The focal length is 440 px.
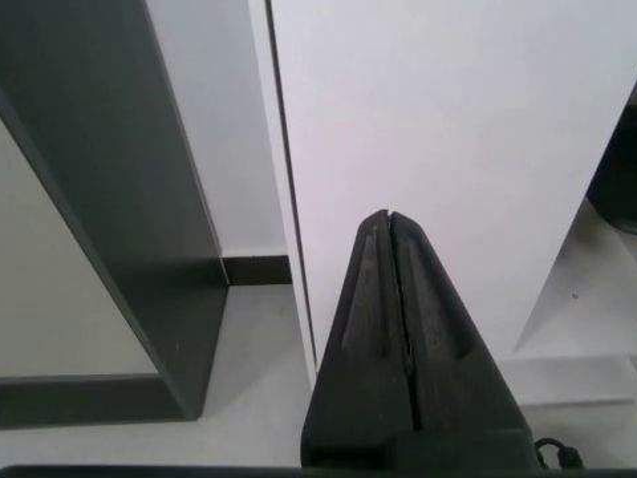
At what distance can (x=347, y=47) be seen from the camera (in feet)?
0.866

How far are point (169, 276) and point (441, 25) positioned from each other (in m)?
0.430

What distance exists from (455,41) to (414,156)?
8.3 cm

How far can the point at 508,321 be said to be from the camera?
18.39 inches

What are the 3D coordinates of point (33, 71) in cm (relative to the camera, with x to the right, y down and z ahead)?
(-20.4, -12.0, 33.3)

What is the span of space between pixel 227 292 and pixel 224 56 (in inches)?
16.15

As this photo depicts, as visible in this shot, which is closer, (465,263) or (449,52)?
(449,52)

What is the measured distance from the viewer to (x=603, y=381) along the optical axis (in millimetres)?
604

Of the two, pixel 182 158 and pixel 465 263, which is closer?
pixel 465 263

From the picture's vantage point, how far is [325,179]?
13.10 inches

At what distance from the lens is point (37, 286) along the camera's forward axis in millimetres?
424

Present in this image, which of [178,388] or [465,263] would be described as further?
[178,388]

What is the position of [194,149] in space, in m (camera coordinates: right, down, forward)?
(-0.173, -0.125, 0.634)

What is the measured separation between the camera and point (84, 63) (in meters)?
0.392

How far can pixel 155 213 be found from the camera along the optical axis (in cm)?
52.1

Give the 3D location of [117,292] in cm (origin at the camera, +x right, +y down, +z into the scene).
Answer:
(-19.1, 5.2, 43.4)

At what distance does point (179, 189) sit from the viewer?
587 millimetres

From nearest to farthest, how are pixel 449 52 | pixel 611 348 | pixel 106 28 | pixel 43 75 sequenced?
pixel 449 52 → pixel 43 75 → pixel 106 28 → pixel 611 348

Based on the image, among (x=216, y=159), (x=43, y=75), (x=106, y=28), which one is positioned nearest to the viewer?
(x=43, y=75)

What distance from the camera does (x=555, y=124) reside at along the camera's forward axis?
0.299 metres

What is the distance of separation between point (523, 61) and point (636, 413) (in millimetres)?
593

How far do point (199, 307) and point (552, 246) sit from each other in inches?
18.96

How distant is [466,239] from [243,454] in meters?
0.441
